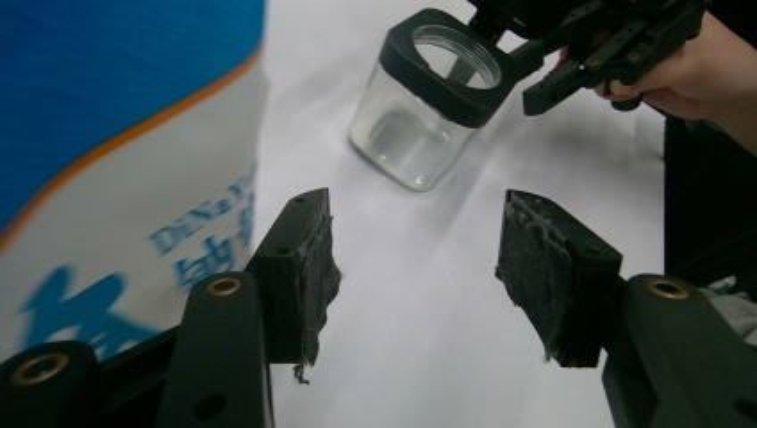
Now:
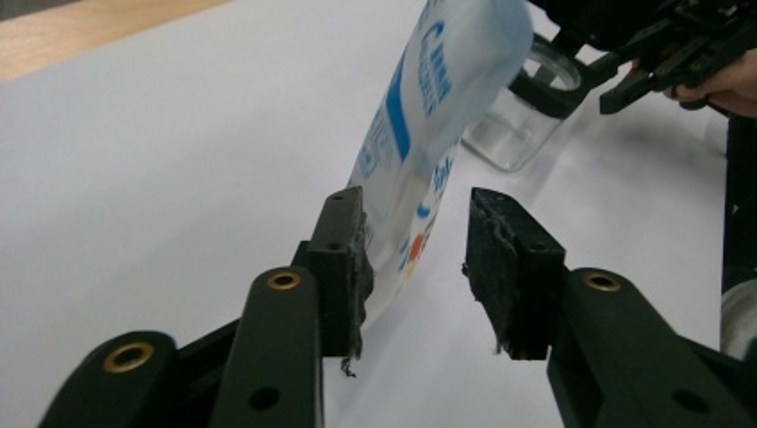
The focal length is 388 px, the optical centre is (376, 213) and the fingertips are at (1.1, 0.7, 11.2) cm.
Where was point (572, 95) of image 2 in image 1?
[492, 94]
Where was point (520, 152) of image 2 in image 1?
[435, 164]
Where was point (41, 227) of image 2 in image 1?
out of view
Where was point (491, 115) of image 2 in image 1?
[404, 115]
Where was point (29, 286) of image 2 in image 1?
out of view
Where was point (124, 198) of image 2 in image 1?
out of view
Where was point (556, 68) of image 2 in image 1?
[473, 60]
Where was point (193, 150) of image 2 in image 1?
out of view
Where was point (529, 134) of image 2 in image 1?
[447, 138]
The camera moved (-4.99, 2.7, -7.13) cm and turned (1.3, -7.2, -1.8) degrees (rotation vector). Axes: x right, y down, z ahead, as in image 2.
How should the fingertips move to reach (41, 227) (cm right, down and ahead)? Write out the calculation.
In image 1: out of view, so can't triangulate
Estimated depth: about 20.1 cm
Right of the camera: about -17.6 cm
Down from the camera: about 0.7 cm
Offset = (right, down, depth) - fingertips = (-17.6, 0.7, 20.1) - (1.1, 0.7, 11.2) = (-18.7, 0.0, 8.9) cm
Between the fingers? no
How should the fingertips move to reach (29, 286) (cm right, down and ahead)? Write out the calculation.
In image 1: out of view, so can't triangulate
Estimated depth: about 18.4 cm
Right of the camera: about -16.7 cm
Down from the camera: about 3.5 cm
Offset = (right, down, depth) - fingertips = (-16.7, 3.5, 18.4) - (1.1, 0.7, 11.2) = (-17.8, 2.8, 7.2) cm
Between the fingers? no
